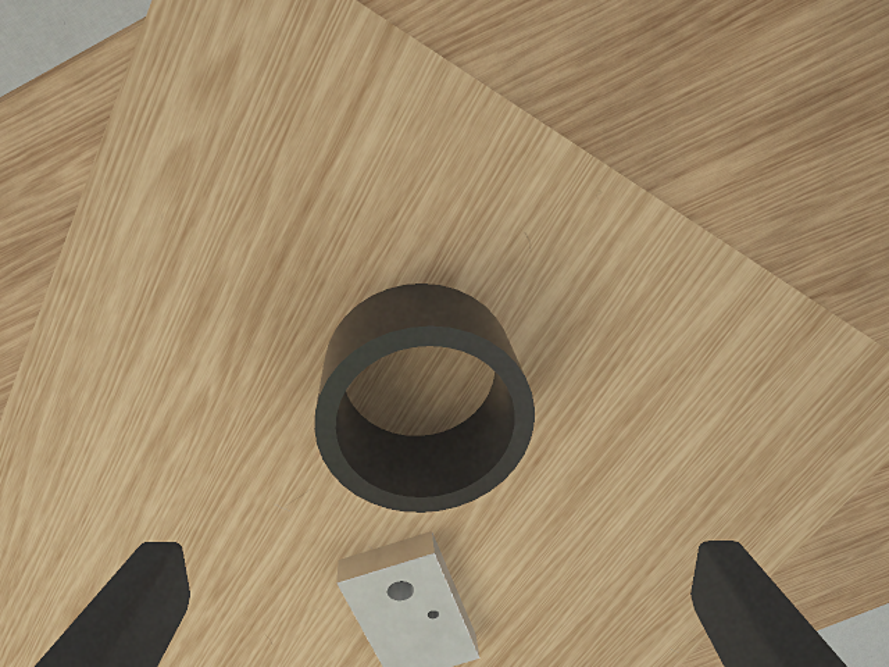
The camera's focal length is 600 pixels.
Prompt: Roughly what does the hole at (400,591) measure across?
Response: about 1.5cm

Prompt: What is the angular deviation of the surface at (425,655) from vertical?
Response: about 90°

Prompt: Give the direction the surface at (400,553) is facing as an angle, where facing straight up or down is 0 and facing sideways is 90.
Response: about 90°

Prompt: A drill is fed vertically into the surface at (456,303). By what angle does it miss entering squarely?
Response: about 90°

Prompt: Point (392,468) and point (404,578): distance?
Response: about 8.7cm

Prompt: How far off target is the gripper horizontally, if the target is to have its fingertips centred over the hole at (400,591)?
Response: about 19.7cm

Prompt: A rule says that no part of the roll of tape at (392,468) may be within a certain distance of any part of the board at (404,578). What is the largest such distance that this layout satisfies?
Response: about 5.7cm

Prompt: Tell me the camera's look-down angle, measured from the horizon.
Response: about 64°

